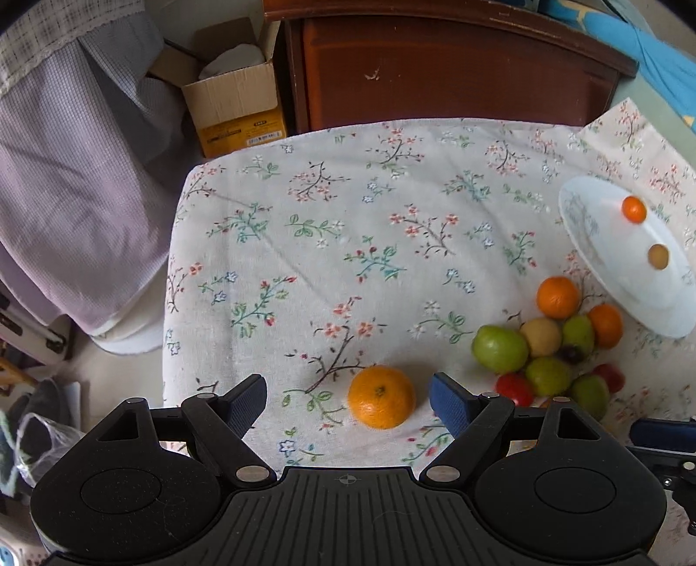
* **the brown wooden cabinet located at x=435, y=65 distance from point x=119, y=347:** 68 cm.
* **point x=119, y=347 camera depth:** 52 cm.
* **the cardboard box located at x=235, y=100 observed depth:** 35 cm.
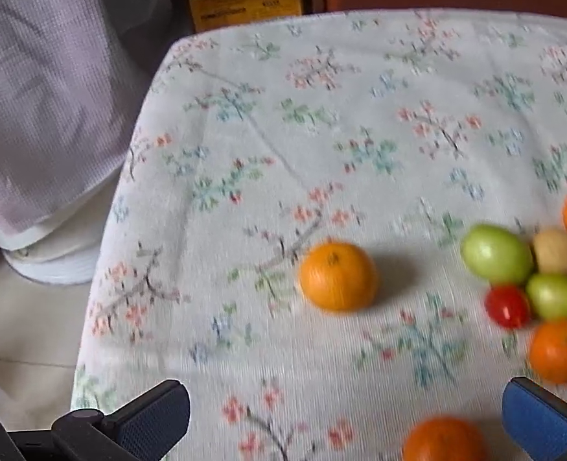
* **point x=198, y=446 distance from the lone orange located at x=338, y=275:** 9 cm.
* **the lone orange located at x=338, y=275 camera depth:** 20 cm.
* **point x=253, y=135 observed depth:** 31 cm.
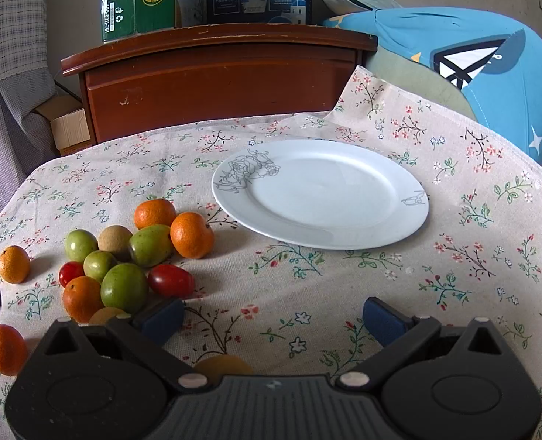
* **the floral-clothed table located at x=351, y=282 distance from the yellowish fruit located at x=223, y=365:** 10 cm.
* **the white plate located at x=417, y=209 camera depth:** 22 cm.
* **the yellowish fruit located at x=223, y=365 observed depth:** 10 cm.
